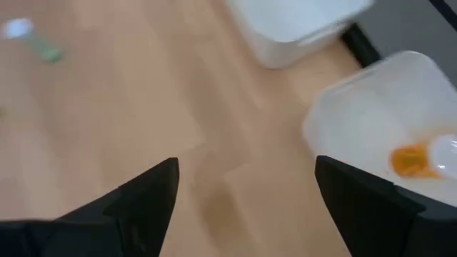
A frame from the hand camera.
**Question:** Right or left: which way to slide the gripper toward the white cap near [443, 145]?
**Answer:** right

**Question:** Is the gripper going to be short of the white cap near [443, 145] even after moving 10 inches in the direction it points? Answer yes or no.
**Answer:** No

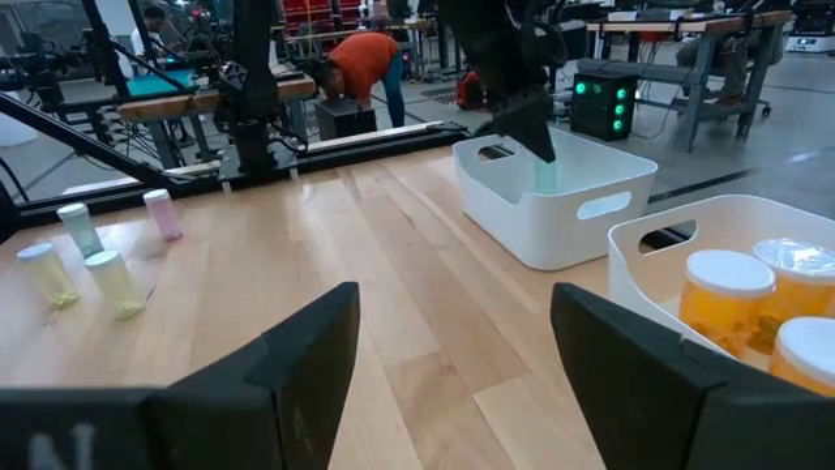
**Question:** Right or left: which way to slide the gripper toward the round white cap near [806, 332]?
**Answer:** right

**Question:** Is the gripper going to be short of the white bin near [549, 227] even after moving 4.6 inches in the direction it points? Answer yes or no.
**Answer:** Yes

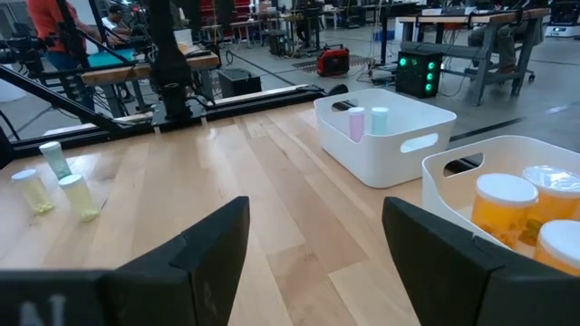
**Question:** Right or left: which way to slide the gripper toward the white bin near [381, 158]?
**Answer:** right

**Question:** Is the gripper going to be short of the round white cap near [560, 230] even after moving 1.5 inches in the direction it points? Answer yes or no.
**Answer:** Yes

